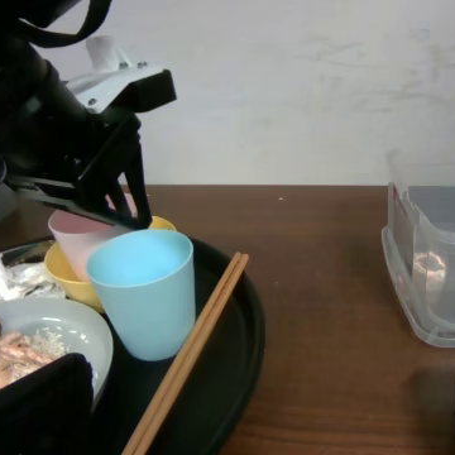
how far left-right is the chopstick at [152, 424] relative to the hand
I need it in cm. 8.6 centimeters left
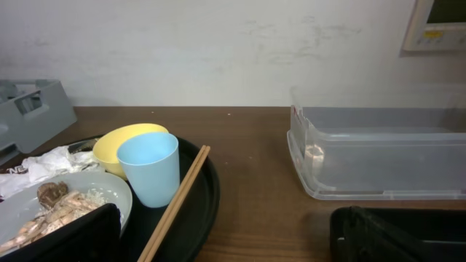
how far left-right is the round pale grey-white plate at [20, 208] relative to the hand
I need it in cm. 28.9 centimeters left
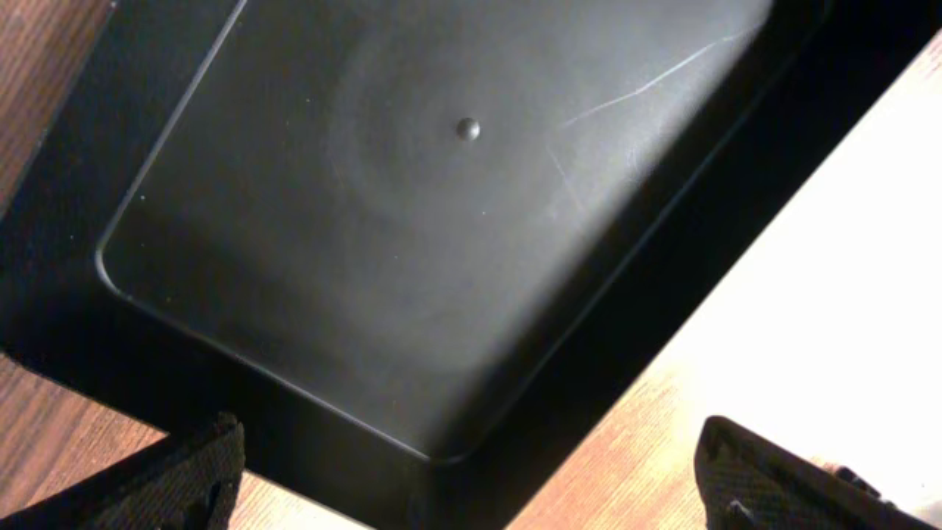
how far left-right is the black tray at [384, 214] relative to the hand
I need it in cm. 3.1 centimeters left
